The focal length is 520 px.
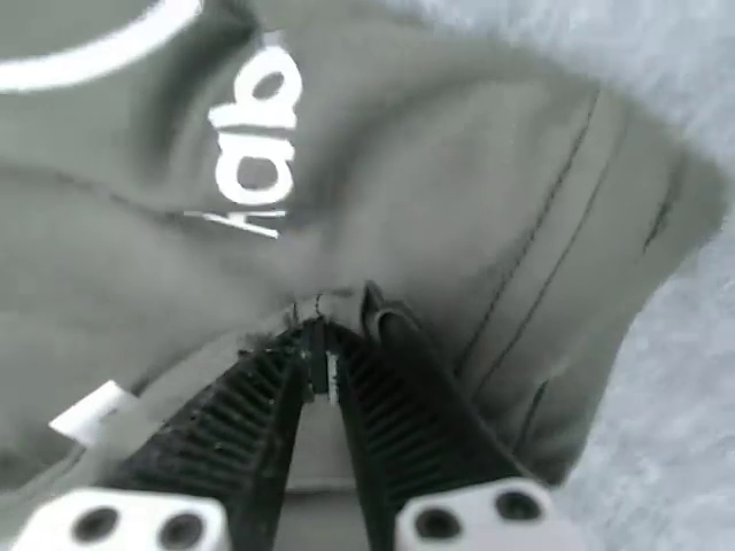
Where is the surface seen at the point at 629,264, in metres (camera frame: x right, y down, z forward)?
(0.065, -0.001, 0.127)

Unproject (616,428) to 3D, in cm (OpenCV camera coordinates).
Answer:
(7.5, 4.7, 15.5)

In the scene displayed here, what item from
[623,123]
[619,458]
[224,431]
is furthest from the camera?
[619,458]

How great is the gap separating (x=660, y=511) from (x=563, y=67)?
0.146 metres

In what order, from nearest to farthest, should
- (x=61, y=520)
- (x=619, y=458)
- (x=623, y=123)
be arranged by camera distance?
1. (x=61, y=520)
2. (x=623, y=123)
3. (x=619, y=458)

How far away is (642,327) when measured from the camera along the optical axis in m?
0.140

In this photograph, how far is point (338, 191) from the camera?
0.403ft

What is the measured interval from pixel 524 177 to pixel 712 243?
53 millimetres

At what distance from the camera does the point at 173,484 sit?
81mm

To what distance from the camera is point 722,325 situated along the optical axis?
0.140 metres

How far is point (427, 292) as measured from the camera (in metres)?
0.132

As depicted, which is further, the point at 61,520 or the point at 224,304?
the point at 224,304

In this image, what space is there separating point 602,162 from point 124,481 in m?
0.114

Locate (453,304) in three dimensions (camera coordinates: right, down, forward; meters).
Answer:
(0.024, 0.009, 0.133)

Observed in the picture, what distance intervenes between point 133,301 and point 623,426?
5.59 inches

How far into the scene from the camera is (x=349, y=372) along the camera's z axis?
0.113 metres

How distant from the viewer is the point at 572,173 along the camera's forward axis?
119 mm

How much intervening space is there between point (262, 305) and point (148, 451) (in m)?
0.053

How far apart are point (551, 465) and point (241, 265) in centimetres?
10.5

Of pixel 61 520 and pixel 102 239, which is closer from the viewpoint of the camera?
pixel 61 520

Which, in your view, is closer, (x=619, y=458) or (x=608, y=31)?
(x=608, y=31)

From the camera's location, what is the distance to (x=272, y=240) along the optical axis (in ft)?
0.421

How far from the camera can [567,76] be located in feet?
0.373
